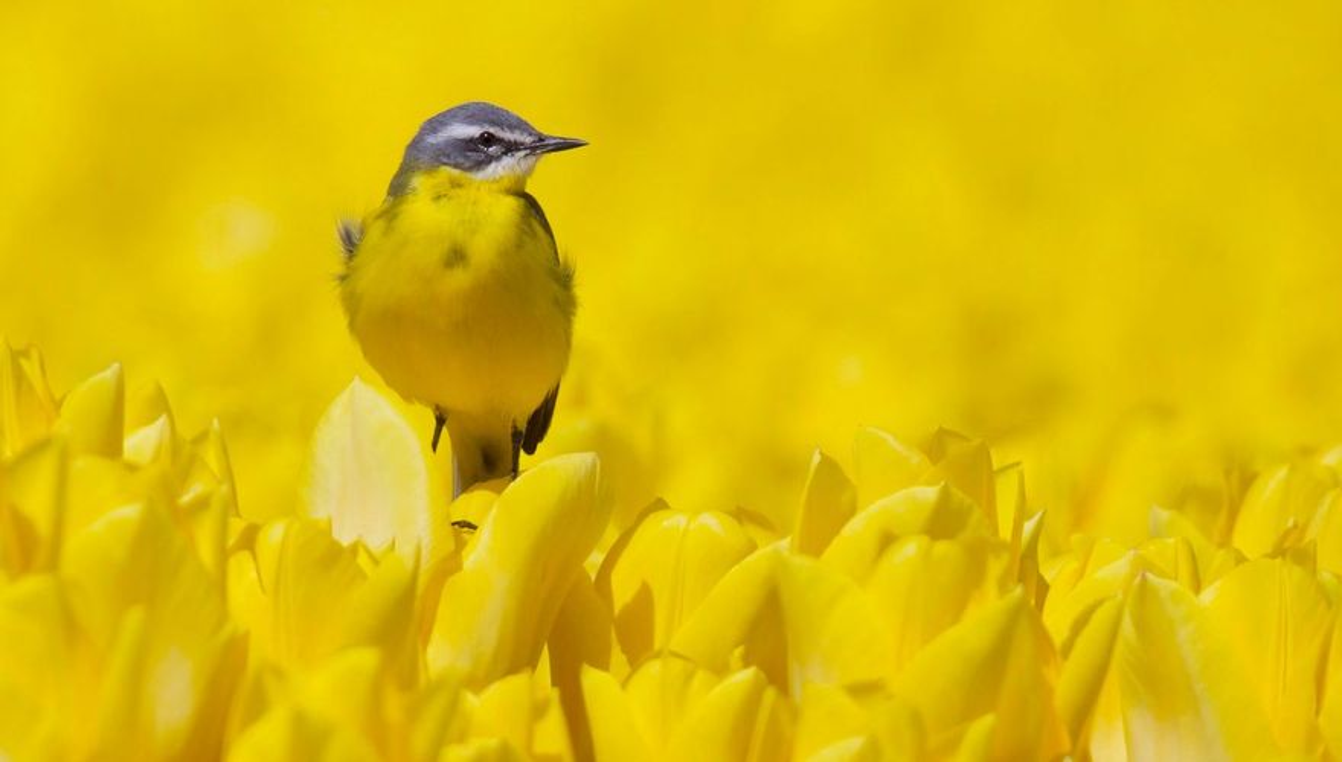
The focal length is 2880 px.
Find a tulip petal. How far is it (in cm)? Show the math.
Pixel: (519, 570)
Endpoints: (458, 677), (589, 454)
Apparent span = √((589 − 458)² + (677 − 454)²) = 259 px
Real span ≈ 4.8 cm
Depth = focal length × real span / apparent span = 2880 × 4.8 / 259 = 53.4 cm
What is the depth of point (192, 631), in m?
0.516
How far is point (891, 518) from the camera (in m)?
0.533
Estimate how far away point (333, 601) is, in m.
0.524
